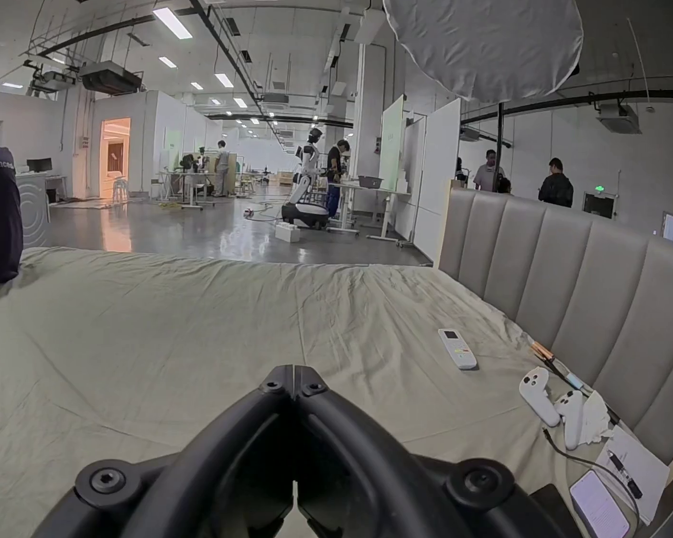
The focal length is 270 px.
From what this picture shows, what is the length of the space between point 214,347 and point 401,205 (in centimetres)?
410.3

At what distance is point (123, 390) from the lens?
0.31 m

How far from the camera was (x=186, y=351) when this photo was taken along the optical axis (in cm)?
44.2

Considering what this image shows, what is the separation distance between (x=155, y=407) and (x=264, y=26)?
761.5 cm

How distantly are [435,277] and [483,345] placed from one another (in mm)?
457

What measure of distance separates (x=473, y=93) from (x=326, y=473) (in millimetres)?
1369

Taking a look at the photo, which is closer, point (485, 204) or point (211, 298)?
point (211, 298)

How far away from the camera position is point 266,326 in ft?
1.91

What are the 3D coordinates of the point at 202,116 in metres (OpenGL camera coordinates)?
(-3.462, 4.077, -5.824)

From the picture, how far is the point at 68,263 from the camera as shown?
2.161 ft

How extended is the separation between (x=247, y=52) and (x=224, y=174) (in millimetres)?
3521

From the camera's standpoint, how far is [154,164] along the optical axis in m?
5.34

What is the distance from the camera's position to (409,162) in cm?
379.5

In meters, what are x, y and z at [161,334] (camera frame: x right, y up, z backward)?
(-0.354, -0.142, -0.468)

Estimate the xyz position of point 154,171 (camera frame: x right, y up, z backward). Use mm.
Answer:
(-4486, 2434, -5418)

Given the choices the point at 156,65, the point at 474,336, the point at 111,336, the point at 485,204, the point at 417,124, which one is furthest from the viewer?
the point at 156,65

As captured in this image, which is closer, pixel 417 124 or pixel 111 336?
pixel 111 336

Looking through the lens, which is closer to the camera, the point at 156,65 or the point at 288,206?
the point at 288,206

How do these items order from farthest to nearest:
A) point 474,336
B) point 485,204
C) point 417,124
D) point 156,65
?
point 156,65, point 417,124, point 485,204, point 474,336

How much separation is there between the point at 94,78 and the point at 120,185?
2.92 m

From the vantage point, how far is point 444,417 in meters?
0.38

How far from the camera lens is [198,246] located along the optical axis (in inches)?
109.51

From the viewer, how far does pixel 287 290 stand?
0.77 meters
